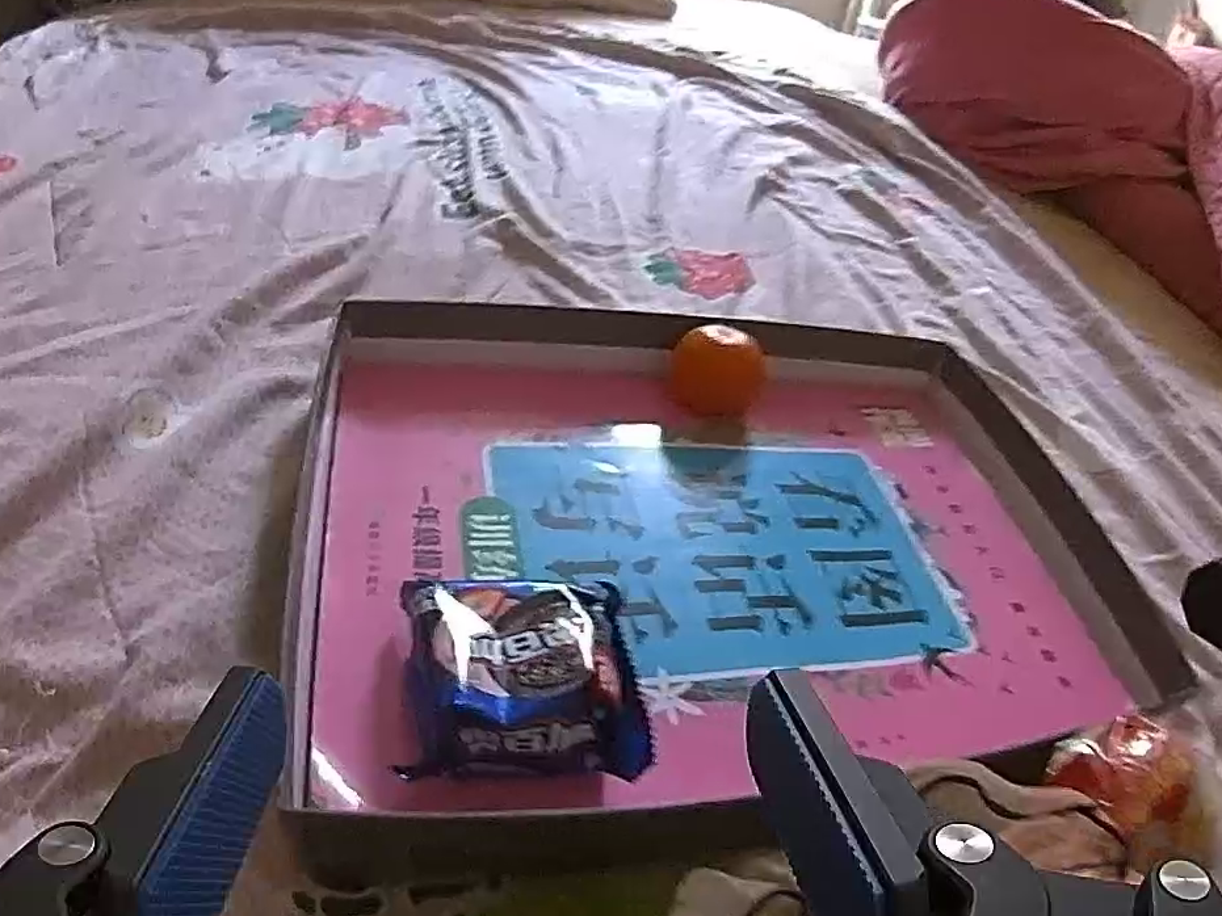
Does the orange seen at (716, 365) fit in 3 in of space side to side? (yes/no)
Yes.

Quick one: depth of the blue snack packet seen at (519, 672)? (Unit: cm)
The blue snack packet seen at (519, 672) sits about 19.9 cm away.

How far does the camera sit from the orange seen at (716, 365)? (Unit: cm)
About 33.0 cm from the camera.

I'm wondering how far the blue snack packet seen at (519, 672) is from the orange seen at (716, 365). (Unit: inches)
Close to 7.1 in.

